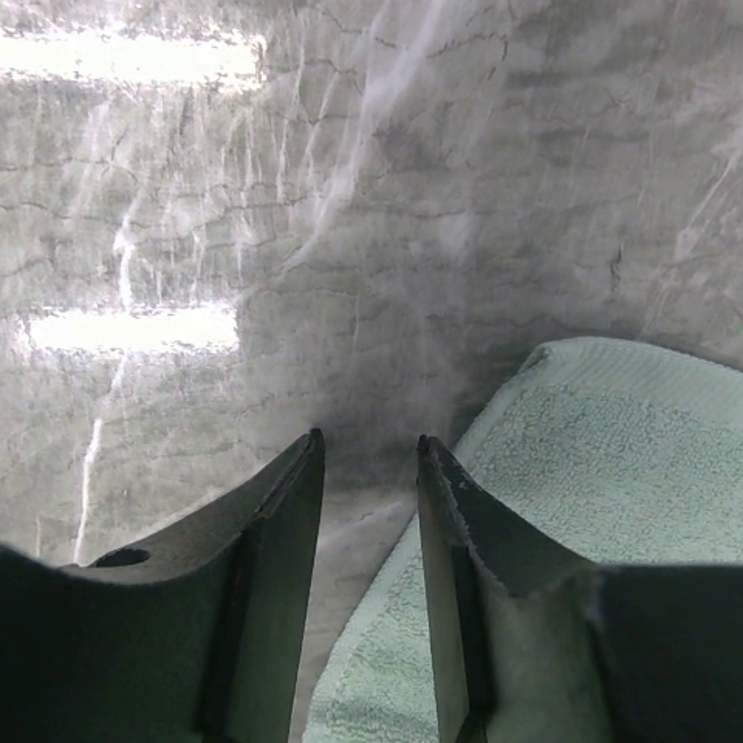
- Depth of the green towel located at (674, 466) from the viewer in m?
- 0.162 metres
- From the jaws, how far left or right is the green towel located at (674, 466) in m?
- right 0.082 metres
